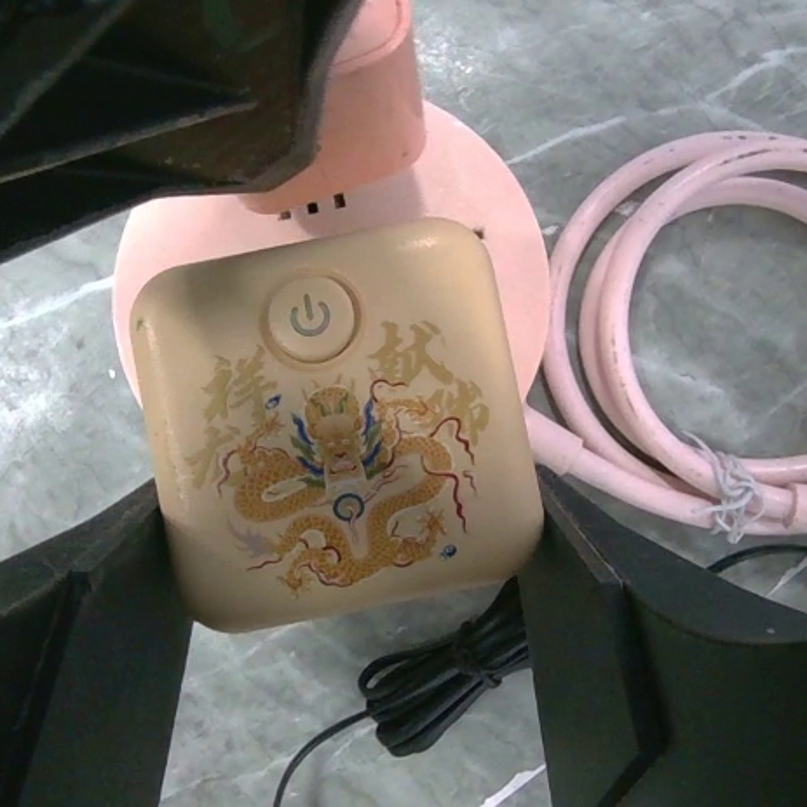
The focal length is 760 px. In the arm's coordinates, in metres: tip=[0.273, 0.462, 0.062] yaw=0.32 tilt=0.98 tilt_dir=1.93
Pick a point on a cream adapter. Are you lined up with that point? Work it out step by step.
Cream adapter: at (340, 424)
Going straight down, the gripper lands at: (366, 480)
Error right in the picture: about 0.000 m
Error up in the picture: about 0.009 m
Picture right, in the arm's axes = (cos(yaw), sin(yaw)) = (cos(0.32), sin(0.32)) = (0.949, 0.315)
Picture up, in the arm's axes = (-sin(yaw), cos(yaw)) = (-0.315, 0.949)
Move = error right * picture right + error up * picture up = 0.000 * (0.949, 0.315) + 0.009 * (-0.315, 0.949) = (-0.003, 0.009) m
New position = tip + move = (0.273, 0.462) + (-0.003, 0.009) = (0.270, 0.471) m
Length of the move = sqrt((-0.003)^2 + 0.009^2) = 0.009 m
Lined up (within 0.02 m)? 0.009 < 0.02, so yes
